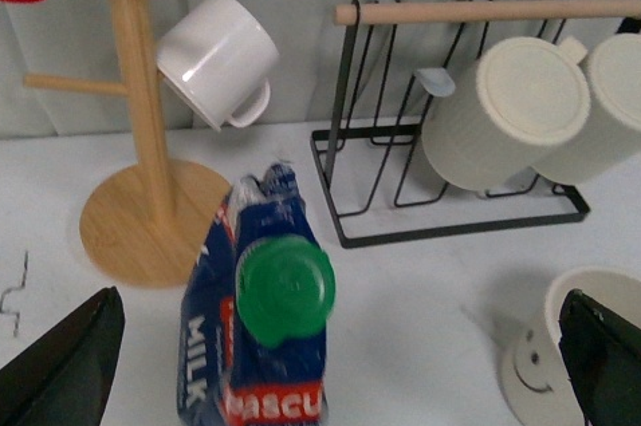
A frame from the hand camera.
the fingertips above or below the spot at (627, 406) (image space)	above
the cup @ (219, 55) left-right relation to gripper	left
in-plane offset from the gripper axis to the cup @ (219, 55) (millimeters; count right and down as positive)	[-48, 29]
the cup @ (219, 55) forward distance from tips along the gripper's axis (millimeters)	249
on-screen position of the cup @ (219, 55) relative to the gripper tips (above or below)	above
